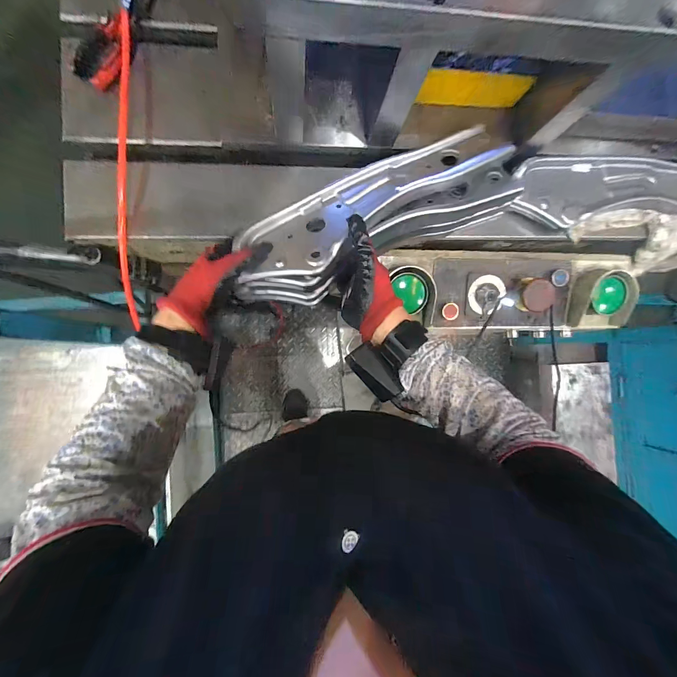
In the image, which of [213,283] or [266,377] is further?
[266,377]

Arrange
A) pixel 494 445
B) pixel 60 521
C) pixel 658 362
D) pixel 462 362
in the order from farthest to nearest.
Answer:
pixel 658 362 → pixel 462 362 → pixel 494 445 → pixel 60 521

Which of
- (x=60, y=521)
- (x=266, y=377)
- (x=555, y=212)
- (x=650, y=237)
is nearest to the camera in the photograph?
(x=60, y=521)

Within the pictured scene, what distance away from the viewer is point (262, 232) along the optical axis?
0.429 m

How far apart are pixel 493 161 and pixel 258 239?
34.9 cm

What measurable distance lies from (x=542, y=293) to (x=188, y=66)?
667mm

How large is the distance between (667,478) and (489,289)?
2.946 ft

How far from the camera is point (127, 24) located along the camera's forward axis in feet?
1.457

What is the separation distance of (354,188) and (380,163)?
5.7cm

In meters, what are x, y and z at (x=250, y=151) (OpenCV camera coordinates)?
(-0.132, -0.278, 0.476)

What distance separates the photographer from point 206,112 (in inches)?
18.64

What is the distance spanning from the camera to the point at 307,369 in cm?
133.9

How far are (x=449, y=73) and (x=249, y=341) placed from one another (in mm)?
1061

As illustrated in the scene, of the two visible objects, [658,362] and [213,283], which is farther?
[658,362]

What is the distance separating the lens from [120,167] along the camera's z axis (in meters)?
0.435

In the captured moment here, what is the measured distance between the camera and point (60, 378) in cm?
78.8

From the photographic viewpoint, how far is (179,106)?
472 mm

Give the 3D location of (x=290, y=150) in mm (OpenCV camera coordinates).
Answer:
(-72, -283, 481)

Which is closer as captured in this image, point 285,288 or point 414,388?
point 414,388

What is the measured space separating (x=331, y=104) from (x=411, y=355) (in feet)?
1.274

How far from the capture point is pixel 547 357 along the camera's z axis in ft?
5.345

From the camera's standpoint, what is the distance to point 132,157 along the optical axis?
1.488 feet

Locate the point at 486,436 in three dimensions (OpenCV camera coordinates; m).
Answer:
(0.145, 0.096, 0.313)
